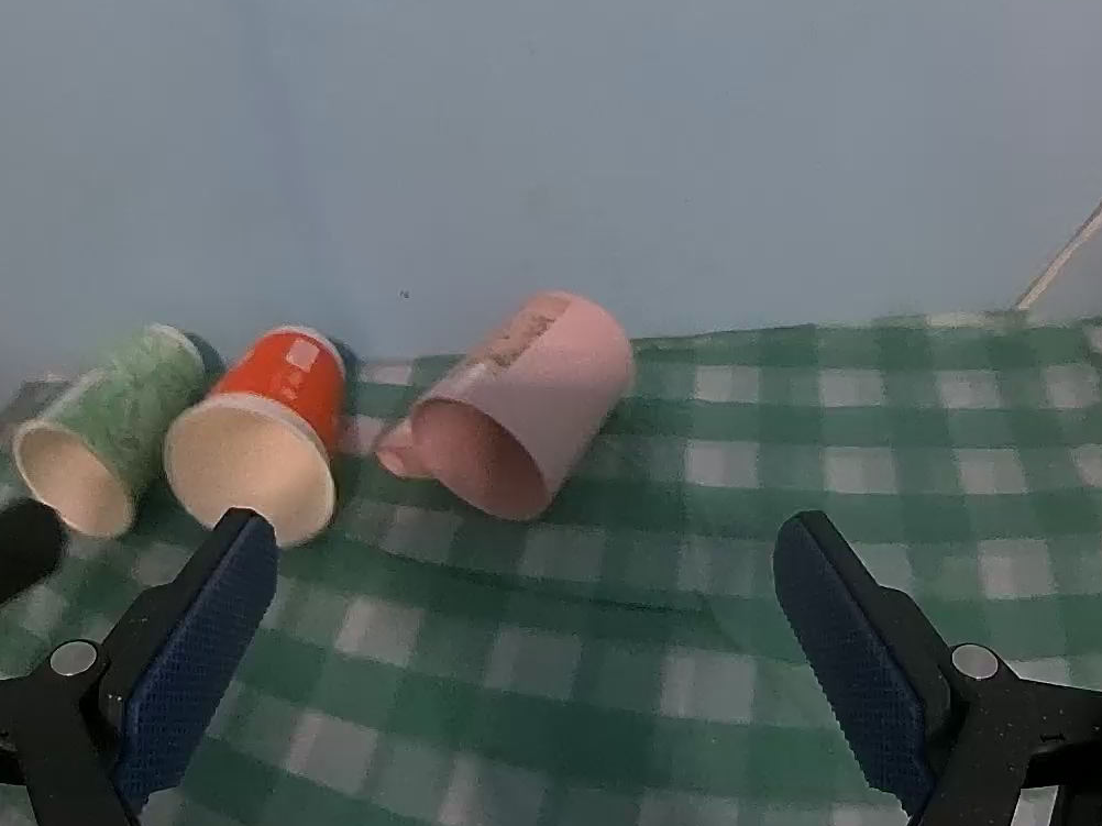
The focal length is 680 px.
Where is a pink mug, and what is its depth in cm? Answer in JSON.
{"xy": [489, 406], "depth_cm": 27.5}
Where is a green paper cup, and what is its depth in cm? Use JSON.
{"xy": [62, 461], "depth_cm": 34.3}
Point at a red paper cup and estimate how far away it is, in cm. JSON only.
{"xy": [257, 441], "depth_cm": 34.1}
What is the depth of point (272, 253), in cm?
39.9
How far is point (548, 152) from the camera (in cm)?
33.7
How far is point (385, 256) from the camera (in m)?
0.39
